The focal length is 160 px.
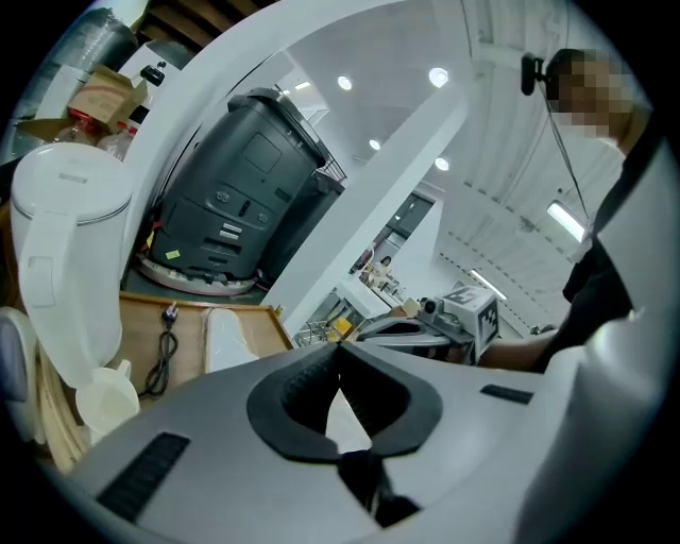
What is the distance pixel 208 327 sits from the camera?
28.4cm

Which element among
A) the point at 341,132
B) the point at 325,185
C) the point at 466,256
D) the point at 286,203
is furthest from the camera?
the point at 341,132

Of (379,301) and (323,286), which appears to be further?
(379,301)

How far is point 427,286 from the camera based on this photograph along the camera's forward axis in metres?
5.158

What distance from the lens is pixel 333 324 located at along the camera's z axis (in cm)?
164.8

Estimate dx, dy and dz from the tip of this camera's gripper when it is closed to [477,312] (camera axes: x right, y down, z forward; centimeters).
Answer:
(14.8, -0.2, 3.3)

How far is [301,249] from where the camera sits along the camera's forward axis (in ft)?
3.003

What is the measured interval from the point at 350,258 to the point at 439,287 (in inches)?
213.63

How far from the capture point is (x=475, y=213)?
2246mm

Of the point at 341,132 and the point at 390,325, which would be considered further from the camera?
the point at 341,132

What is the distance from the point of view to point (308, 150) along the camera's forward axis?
0.704 m

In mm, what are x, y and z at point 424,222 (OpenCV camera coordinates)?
(3303, -1729, 5593)

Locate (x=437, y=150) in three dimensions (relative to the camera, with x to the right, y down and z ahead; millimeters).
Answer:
(617, -734, 772)

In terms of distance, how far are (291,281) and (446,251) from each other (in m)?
5.243

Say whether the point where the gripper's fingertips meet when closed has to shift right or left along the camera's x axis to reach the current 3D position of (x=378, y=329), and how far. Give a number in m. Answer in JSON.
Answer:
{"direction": "right", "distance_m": 0.042}

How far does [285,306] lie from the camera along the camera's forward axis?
88.2 centimetres

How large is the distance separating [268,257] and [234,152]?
78.4 centimetres

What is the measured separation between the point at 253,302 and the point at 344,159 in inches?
241.01

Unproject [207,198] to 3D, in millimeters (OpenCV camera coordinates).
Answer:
(-541, -288, 524)

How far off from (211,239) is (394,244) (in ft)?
20.581

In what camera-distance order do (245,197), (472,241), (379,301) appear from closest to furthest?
(245,197) < (379,301) < (472,241)

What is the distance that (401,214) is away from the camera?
6322mm

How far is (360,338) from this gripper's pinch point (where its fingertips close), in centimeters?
6.6

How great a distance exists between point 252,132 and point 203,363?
2.561 feet

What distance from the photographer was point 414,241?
565.4 centimetres

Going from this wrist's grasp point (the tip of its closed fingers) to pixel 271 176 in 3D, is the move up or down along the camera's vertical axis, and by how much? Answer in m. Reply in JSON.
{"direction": "up", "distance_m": 0.482}

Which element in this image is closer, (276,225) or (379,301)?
(276,225)
